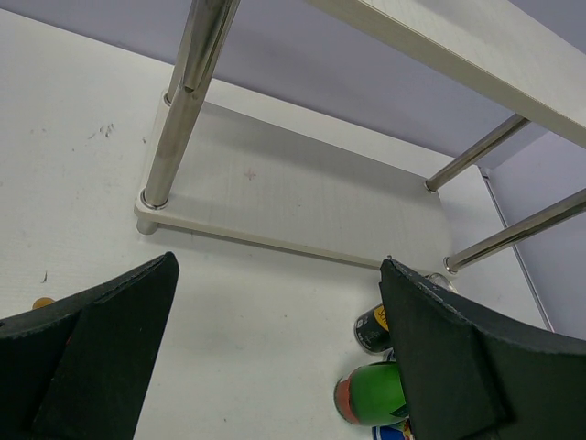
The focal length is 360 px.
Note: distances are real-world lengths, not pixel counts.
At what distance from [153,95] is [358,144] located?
0.397 meters

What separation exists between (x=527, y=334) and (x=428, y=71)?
0.699 meters

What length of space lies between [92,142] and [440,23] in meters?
0.425

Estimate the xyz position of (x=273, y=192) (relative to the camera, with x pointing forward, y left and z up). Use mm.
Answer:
(481, 24, 41)

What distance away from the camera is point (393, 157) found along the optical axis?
77.0 centimetres

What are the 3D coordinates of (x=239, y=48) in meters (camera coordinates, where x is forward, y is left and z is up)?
(0.592, 0.087, 0.289)

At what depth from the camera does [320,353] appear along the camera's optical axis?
0.473 meters

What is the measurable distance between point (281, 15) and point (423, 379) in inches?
22.83

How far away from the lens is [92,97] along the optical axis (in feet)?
1.630

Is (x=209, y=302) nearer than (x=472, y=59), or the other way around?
(x=472, y=59)

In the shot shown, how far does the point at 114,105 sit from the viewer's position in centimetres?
50.7

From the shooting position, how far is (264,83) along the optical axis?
0.658 metres

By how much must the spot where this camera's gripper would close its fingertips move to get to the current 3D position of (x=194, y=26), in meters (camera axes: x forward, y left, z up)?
(0.077, 0.056, 0.143)

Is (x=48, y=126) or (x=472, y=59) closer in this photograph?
(x=472, y=59)

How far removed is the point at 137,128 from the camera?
507mm

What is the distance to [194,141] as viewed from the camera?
46.1 cm

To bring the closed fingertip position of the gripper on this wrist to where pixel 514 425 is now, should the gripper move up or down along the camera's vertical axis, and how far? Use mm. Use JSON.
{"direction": "down", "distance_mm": 19}

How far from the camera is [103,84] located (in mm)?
514

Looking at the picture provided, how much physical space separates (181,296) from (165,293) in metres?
0.307

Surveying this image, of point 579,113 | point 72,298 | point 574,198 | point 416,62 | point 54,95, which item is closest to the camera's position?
point 72,298

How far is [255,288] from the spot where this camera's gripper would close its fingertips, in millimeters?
335

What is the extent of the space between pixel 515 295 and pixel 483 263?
9.5cm

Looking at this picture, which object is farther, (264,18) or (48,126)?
(264,18)

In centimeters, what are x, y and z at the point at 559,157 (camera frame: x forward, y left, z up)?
(83.3, -63.1, 15.3)

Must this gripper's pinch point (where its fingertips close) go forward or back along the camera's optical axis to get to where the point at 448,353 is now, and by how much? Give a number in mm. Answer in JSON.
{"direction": "back", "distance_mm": 64}

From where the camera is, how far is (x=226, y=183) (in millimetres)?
452

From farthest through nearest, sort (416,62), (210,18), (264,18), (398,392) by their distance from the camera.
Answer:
(416,62) → (264,18) → (398,392) → (210,18)
